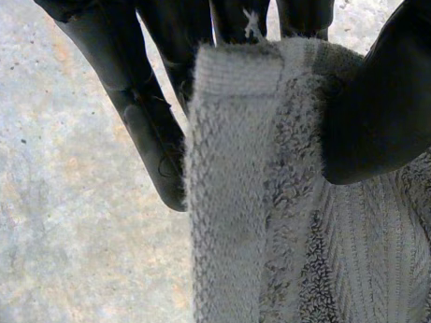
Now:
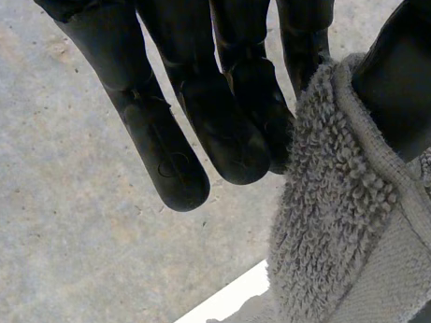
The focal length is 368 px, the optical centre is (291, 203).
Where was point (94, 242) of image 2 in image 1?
[155, 301]
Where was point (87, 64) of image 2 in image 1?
hidden
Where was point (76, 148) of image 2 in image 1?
[157, 221]
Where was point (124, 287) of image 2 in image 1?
out of view
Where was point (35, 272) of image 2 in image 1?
[105, 319]
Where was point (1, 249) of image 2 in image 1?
[83, 296]
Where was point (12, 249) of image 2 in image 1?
[91, 297]
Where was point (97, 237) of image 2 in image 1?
[158, 298]
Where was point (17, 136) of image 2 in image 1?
[115, 206]
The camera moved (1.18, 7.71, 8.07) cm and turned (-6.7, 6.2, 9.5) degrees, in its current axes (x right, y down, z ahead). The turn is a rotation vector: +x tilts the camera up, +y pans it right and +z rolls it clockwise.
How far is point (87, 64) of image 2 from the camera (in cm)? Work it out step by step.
Match in image 1: hidden, so can't triangulate
Estimated depth ~ 50.9 cm
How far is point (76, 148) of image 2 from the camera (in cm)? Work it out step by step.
Match in image 1: (157, 221)
Lens distortion: small
Without the rotation = (157, 221) rotated by (6.7, -6.2, -9.5) degrees = (112, 204)
Shift in y = 204 - 148 = 56 px
Pixels from centre = 204 - 203 = 1 px
Depth = (focal length * move down - pixels from centre * move ahead) / shift = (368 * 7.71 - 1 * 8.07) / 56 = (2837.28 - 8.07) / 56 = 2829.21 / 56 = 50.5 cm
